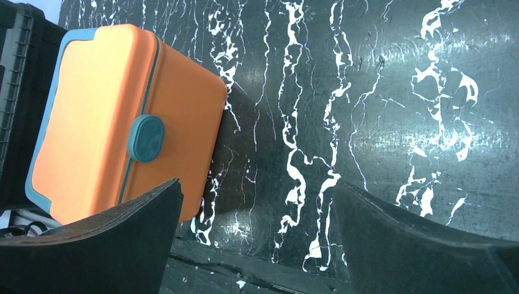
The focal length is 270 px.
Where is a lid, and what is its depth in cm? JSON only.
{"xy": [109, 54], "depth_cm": 25.8}
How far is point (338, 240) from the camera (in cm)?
27.5
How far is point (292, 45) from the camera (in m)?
0.34
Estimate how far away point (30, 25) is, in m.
0.52
